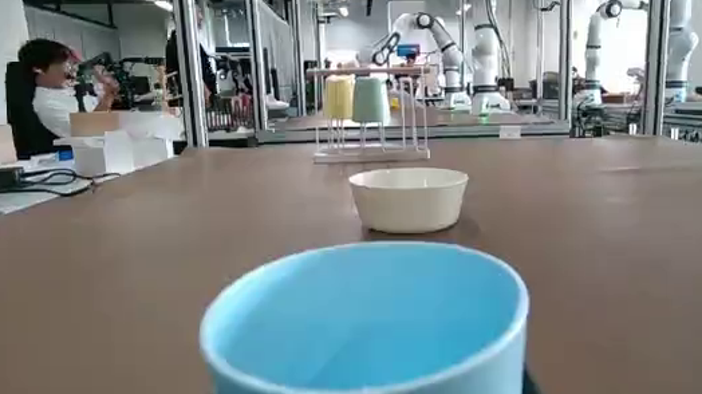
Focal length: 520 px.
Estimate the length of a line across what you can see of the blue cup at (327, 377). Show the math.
Real span ≈ 5.7 cm
Edges: (213, 377), (521, 377)
Span in pixels = 521 - 213 = 308 px
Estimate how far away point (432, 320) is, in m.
0.142
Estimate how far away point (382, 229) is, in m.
0.491
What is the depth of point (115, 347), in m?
0.280
